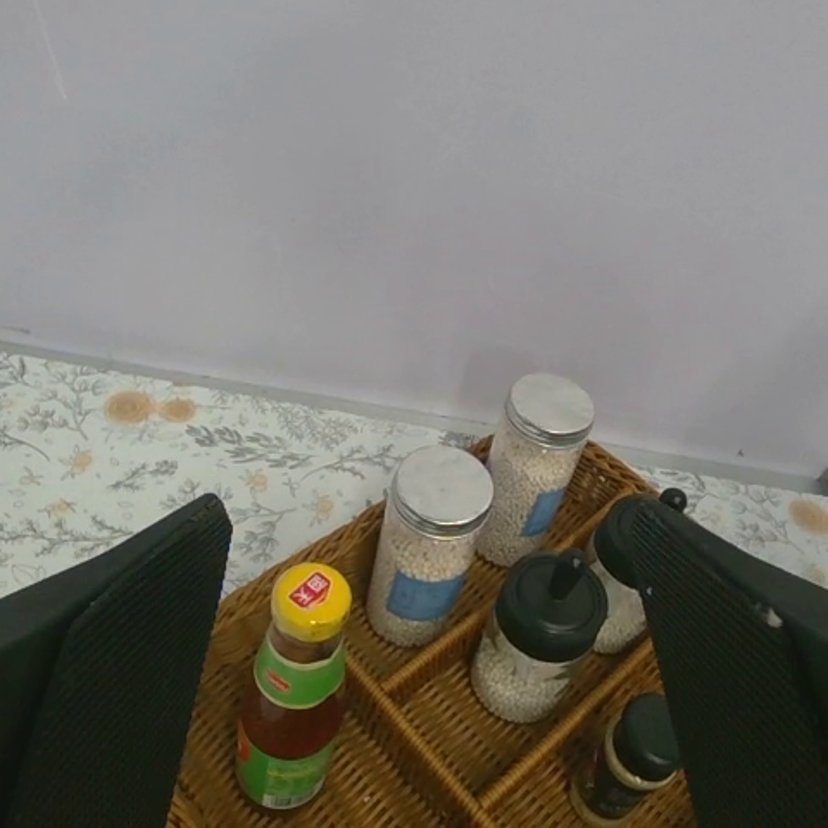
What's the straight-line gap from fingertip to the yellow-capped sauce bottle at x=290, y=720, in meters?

0.237 m

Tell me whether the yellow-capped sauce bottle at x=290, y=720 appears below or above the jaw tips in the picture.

below

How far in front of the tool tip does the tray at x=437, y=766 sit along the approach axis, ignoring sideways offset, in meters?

0.033 m

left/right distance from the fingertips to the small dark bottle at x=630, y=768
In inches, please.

right by 4.0 in

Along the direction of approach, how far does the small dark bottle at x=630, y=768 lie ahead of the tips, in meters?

0.029 m

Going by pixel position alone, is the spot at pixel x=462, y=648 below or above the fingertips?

below

